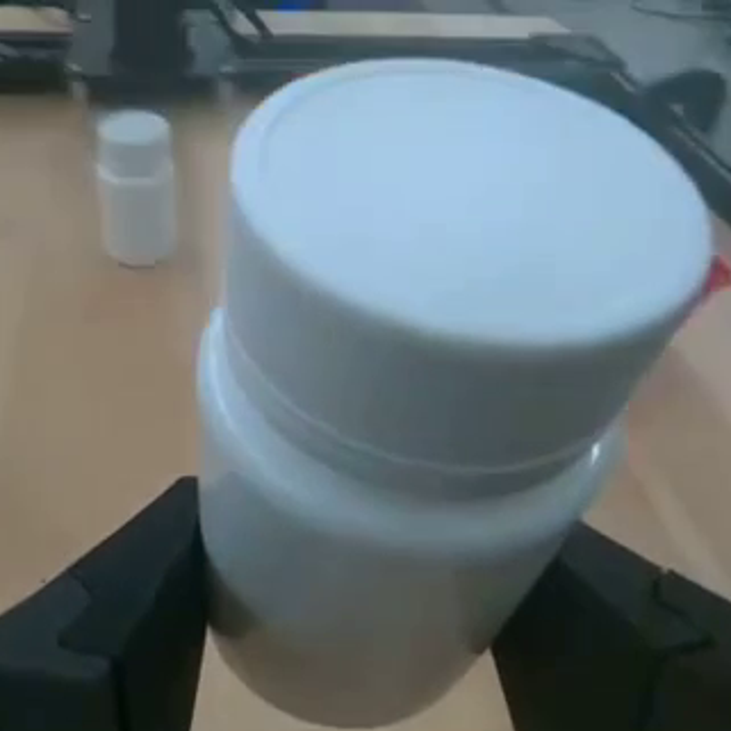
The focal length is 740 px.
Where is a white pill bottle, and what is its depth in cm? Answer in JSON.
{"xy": [470, 258], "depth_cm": 5.4}
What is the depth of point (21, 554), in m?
0.277
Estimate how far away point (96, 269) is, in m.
0.407
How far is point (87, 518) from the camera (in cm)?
29.0
